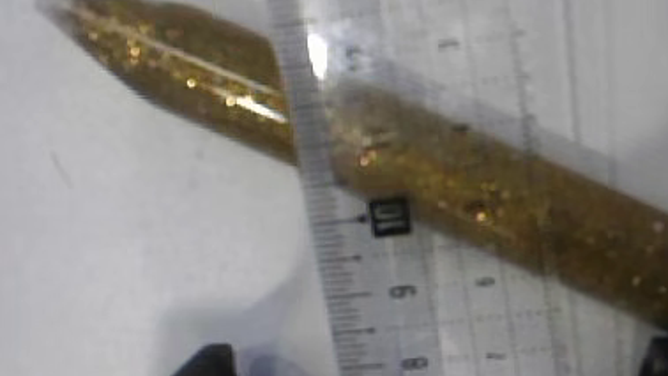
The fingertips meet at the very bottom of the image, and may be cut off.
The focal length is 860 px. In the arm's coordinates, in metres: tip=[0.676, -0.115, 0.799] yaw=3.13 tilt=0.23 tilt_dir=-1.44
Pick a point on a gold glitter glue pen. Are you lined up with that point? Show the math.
Gold glitter glue pen: pixel (474, 205)
Where the gripper would land: (433, 365)
Gap right in the image ≈ 0.006 m
Gap up in the image ≈ 0.025 m
Image right, in the arm's axes = (cos(yaw), sin(yaw)) = (cos(3.13), sin(3.13)) = (-1.000, 0.012)
Image up, in the arm's axes = (-sin(yaw), cos(yaw)) = (-0.012, -1.000)
Move = gap right × image right + gap up × image up = 0.006 × (-1.000, 0.012) + 0.025 × (-0.012, -1.000) = (-0.006, -0.025) m
Target = tip + move = (0.676, -0.115) + (-0.006, -0.025) = (0.670, -0.140) m
Distance to move = √((-0.006)² + (-0.025)²) = 0.026 m
Lined up (within 0.02 m)? 0.026 ≥ 0.02, so no
